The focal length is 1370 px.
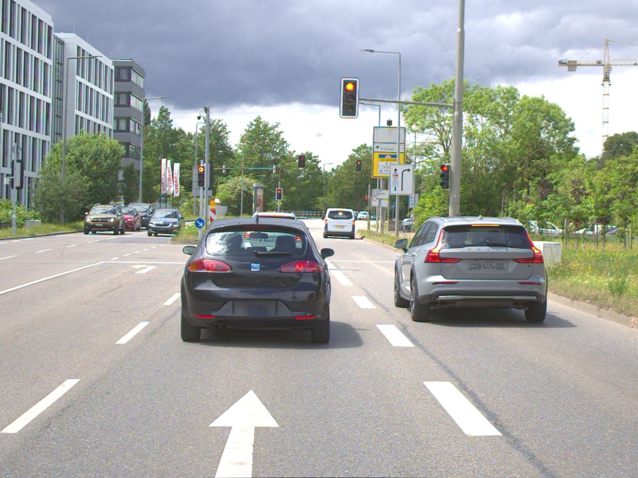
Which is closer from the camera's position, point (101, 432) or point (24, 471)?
point (24, 471)

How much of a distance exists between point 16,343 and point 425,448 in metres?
7.63

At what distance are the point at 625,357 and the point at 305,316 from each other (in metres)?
3.50

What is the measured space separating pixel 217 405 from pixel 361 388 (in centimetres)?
165

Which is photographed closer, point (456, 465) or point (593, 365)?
point (456, 465)

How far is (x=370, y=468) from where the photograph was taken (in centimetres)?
823

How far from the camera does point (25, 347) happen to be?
49.1ft

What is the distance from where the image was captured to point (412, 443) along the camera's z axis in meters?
9.24

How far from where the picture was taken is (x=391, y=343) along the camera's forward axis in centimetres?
1620

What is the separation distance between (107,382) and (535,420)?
13.2 feet

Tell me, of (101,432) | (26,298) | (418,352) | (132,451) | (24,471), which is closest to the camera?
(24,471)

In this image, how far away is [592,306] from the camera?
846 inches

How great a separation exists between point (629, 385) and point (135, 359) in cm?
502

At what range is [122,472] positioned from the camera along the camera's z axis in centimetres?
801

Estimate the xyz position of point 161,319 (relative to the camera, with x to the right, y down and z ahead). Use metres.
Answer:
(-2.19, 1.11, 19.08)

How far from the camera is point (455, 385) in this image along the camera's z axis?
1213 cm

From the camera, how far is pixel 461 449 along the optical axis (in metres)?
8.91

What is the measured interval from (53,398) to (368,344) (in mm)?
5656

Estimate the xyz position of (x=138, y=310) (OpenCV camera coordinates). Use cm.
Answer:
(-270, 106, 2037)

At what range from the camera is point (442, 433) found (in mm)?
9479

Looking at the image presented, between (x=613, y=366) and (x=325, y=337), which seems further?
(x=325, y=337)

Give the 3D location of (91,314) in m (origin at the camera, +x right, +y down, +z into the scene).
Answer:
(-3.23, 1.06, 19.39)

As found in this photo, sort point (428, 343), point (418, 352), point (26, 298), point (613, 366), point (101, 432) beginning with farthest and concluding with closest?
point (26, 298) → point (428, 343) → point (418, 352) → point (613, 366) → point (101, 432)
